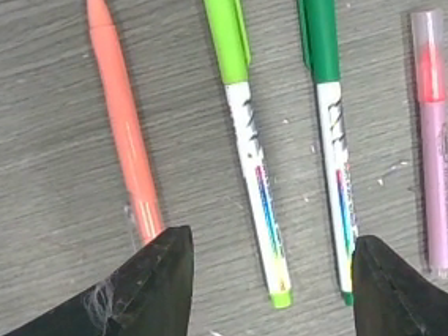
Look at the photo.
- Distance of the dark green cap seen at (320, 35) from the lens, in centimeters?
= 25.3
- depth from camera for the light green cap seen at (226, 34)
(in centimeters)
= 25.1
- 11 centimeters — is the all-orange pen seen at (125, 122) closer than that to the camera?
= No
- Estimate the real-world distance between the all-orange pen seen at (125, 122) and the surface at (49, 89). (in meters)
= 0.035
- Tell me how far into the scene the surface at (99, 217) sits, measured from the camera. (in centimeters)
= 27.0
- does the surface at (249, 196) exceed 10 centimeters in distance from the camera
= Yes
